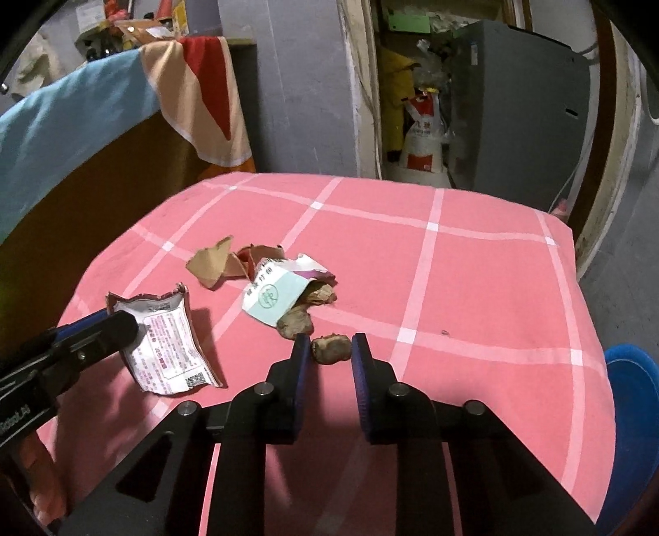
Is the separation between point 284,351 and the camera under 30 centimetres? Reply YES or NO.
YES
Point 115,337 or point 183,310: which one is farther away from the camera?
Point 183,310
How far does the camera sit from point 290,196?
~24.1 centimetres
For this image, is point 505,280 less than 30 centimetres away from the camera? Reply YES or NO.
YES
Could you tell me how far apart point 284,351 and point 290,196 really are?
~16.2 centimetres
